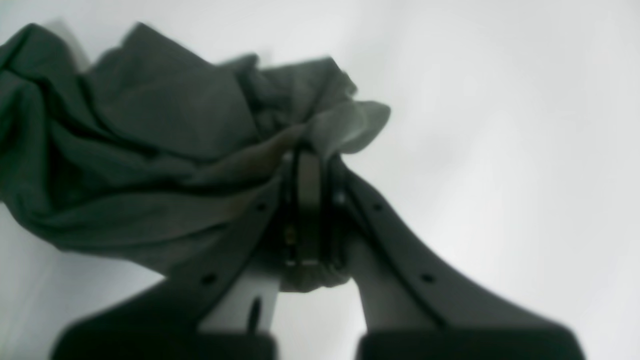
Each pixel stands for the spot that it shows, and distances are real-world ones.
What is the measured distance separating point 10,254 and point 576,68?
24.11 inches

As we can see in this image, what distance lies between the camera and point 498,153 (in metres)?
0.285

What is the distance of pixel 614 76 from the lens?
0.297 m

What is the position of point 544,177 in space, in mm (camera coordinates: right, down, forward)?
(231, -3, 280)

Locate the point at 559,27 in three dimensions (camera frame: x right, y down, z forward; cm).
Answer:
(27.1, -17.4, 30.7)

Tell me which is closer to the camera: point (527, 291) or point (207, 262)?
point (207, 262)

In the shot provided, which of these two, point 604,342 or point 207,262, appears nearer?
point 207,262

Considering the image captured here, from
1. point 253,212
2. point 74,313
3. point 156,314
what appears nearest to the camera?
point 156,314

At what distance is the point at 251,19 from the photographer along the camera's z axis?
31.1cm

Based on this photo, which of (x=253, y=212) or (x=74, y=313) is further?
(x=74, y=313)

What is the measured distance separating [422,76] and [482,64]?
0.070 metres

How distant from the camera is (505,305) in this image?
0.169 feet

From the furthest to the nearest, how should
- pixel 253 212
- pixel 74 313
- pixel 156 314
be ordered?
1. pixel 74 313
2. pixel 253 212
3. pixel 156 314

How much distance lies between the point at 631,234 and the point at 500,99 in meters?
0.188

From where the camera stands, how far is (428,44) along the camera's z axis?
30.6 centimetres

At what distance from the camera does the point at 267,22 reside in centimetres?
31.0

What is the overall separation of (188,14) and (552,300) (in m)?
0.484

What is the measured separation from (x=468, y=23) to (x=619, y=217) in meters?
0.259

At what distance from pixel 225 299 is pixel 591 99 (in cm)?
40.9

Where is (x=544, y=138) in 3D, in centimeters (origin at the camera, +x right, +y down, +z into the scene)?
(23.7, -4.5, 28.7)

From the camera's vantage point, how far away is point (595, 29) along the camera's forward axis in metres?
0.306

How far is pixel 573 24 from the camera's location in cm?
30.7

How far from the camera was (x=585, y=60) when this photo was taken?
0.984ft
